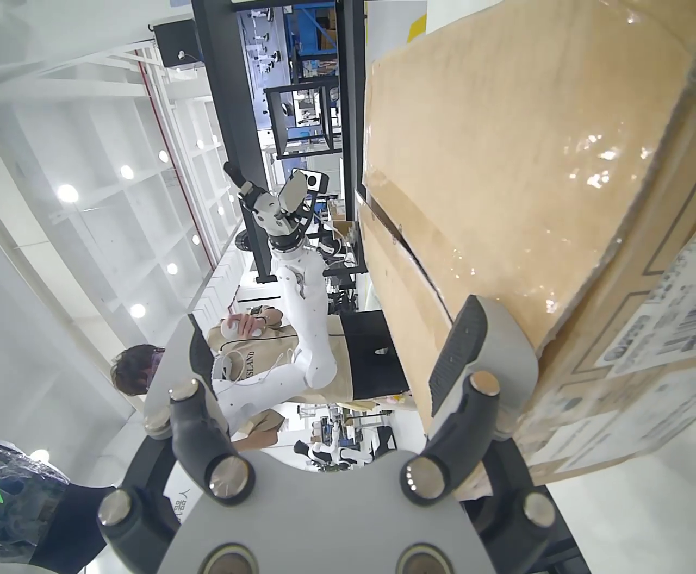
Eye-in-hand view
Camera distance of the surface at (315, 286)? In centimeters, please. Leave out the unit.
57.3
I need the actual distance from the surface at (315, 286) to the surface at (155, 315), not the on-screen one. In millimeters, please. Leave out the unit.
5183
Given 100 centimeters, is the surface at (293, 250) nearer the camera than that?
yes
